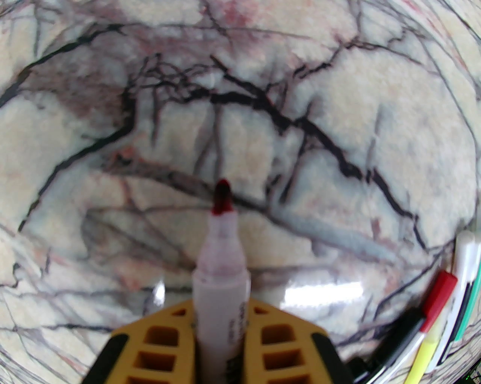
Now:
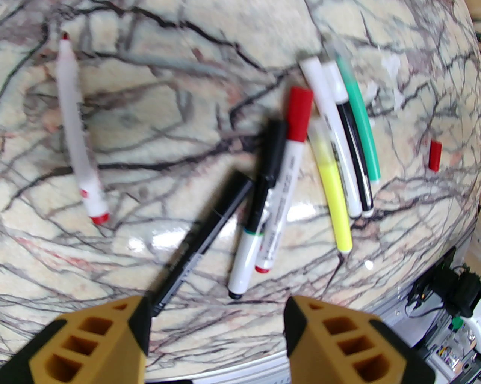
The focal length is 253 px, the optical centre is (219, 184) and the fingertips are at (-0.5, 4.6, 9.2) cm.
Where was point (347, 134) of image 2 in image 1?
[459, 312]
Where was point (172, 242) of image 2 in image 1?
out of view
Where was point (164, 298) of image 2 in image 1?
out of view
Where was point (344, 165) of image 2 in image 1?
[443, 338]
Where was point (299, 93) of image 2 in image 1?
[443, 276]
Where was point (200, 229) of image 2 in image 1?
out of view
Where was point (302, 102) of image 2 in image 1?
[442, 287]
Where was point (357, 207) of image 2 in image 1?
[433, 367]
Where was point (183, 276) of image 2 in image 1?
out of view
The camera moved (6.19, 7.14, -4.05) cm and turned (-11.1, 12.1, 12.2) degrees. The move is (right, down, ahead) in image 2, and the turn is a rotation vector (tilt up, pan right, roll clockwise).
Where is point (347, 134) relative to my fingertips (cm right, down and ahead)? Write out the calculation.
Match in image 1: (459, 312)
Lens distortion: too large to triangulate
Estimated depth ≈ 17.2 cm
Right of the camera ≈ 9.9 cm
Down from the camera ≈ -3.8 cm
From the fingertips = (right, down, depth) − fingertips = (9.9, -3.8, 17.2) − (-0.5, 4.6, 9.2) = (10.4, -8.4, 8.0) cm
Between the fingers? no
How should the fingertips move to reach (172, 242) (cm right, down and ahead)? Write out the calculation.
Match in image 1: out of view, so can't triangulate
Estimated depth ≈ 17.9 cm
Right of the camera ≈ -3.4 cm
Down from the camera ≈ 4.3 cm
From the fingertips = (right, down, depth) − fingertips = (-3.4, 4.3, 17.9) − (-0.5, 4.6, 9.2) = (-2.9, -0.3, 8.7) cm
Between the fingers? no
